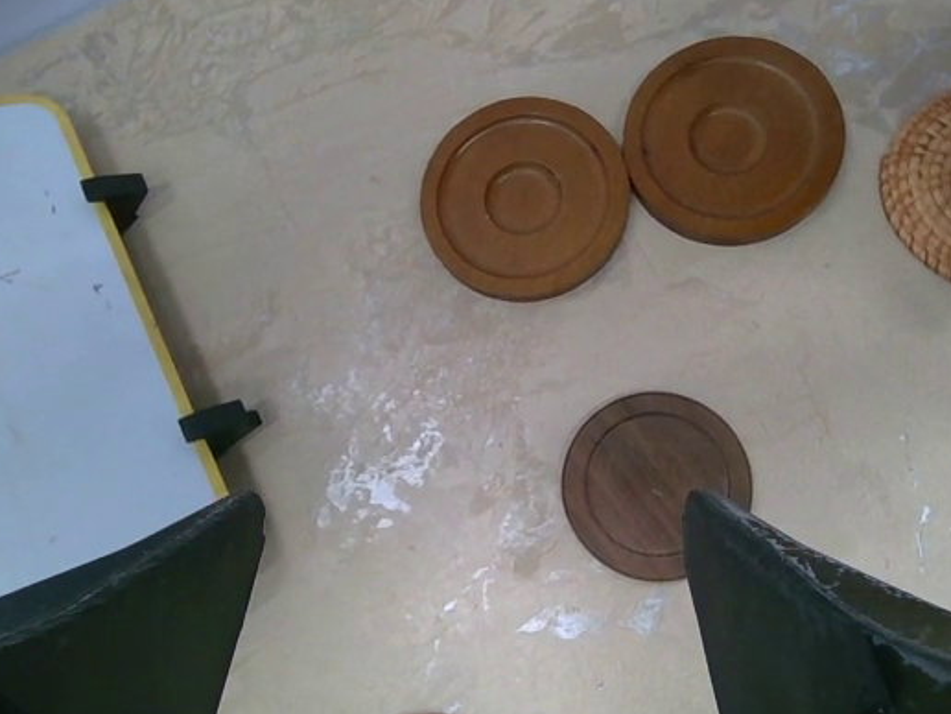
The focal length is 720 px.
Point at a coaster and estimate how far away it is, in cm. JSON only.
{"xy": [736, 122], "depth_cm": 36.5}
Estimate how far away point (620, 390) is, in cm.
35.9
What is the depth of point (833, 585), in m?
0.093
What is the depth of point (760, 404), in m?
0.348
